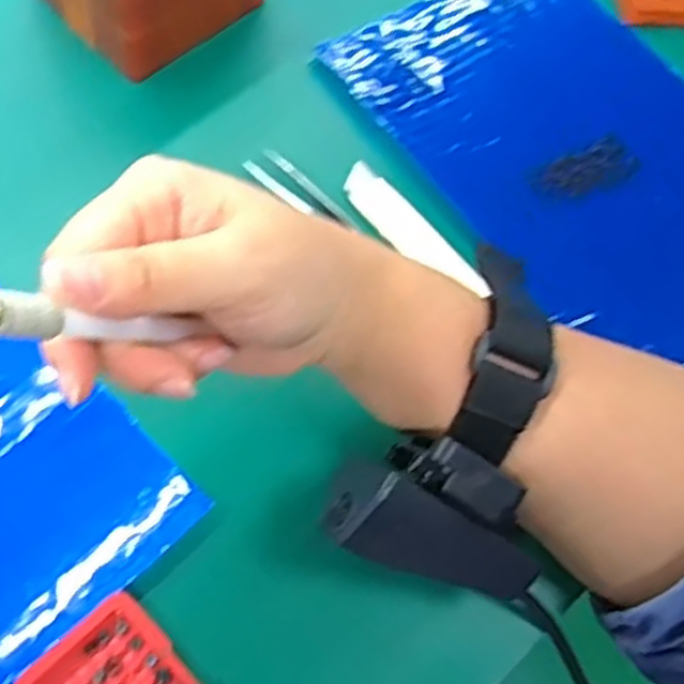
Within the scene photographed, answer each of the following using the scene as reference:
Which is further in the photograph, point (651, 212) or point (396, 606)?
point (651, 212)

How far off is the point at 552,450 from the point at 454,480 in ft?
0.120

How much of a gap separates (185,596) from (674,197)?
0.946 feet

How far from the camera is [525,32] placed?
0.441m

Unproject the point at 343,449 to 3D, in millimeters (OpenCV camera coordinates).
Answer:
(0, 44, 332)

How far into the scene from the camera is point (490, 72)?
423 millimetres

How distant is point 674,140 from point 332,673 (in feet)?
0.949

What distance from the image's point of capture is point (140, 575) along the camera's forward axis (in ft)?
0.965

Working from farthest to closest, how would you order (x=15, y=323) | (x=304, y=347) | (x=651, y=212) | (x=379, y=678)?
(x=651, y=212)
(x=379, y=678)
(x=304, y=347)
(x=15, y=323)

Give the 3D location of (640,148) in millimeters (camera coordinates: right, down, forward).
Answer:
(136, -88, 412)

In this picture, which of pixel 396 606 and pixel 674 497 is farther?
pixel 396 606

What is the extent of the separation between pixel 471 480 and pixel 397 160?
18.4 centimetres

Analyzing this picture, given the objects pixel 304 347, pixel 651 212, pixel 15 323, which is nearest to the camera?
pixel 15 323

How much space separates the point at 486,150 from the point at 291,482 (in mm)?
187

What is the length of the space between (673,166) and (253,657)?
294 millimetres

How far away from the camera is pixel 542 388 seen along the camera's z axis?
0.278 m

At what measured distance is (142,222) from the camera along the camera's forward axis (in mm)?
234

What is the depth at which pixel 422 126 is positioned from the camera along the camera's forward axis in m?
0.409

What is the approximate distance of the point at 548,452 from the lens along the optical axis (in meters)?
0.278

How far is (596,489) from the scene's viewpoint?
0.920ft

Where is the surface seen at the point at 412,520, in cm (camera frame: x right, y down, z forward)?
(2.2, 5.8, 26.8)

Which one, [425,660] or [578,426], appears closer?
[578,426]

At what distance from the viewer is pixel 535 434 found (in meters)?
0.278
